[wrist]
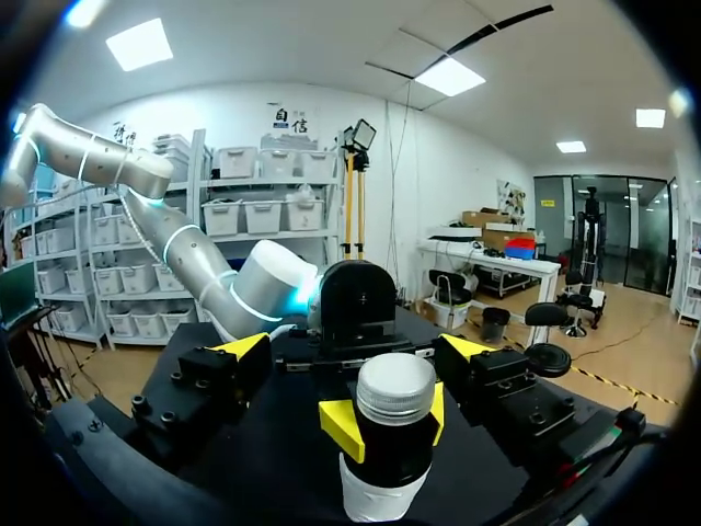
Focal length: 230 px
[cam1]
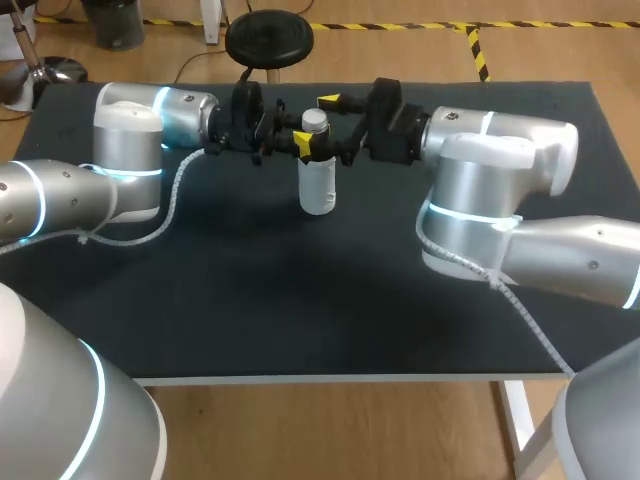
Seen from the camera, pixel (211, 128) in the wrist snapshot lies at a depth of 1.6 m.
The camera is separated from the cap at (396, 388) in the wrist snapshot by 0.1 m.
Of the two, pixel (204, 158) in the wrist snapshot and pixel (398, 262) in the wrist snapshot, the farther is pixel (398, 262) in the wrist snapshot.
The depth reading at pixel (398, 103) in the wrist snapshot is 2.4 m.
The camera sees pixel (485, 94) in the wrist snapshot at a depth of 1.9 m.
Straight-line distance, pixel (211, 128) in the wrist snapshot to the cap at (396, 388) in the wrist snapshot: 2.5 m.
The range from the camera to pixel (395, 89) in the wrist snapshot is 2.1 m.
